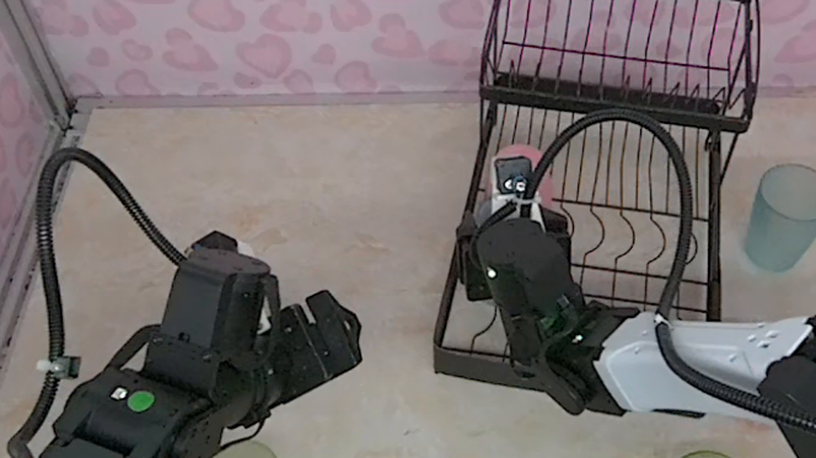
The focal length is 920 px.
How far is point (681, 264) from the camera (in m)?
0.715
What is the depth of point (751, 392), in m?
0.579
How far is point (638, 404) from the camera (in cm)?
69.2
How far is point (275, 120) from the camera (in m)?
1.213
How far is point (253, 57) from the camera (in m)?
1.213
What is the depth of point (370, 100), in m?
1.241
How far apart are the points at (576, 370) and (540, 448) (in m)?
0.236
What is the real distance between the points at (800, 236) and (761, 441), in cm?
23.3
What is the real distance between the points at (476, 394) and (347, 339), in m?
0.271
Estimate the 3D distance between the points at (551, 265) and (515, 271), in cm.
2.8
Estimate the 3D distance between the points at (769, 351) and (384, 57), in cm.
75.4
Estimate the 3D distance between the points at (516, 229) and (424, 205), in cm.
36.4
